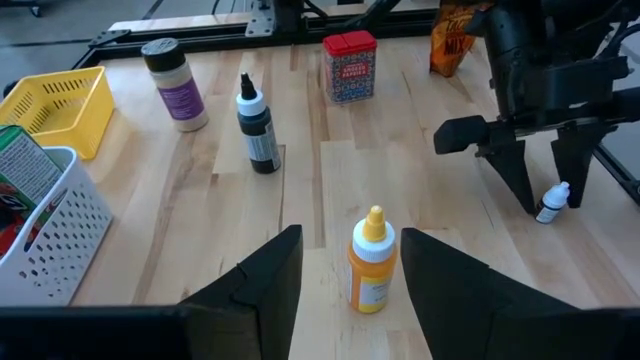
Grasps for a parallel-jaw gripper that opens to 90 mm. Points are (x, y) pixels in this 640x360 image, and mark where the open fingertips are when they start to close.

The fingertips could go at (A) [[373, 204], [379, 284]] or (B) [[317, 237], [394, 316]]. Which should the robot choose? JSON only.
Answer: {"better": "A", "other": "misses"}

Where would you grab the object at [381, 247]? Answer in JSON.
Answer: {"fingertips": [[334, 211], [410, 278]]}

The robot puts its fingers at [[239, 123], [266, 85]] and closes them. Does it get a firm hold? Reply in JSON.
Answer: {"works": true}

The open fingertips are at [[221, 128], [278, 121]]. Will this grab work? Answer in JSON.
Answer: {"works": false, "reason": "misses"}

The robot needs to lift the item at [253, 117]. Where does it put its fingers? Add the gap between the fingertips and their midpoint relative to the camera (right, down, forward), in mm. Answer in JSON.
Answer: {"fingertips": [[224, 105], [277, 99]], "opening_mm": 53, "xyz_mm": [-72, -81, 327]}

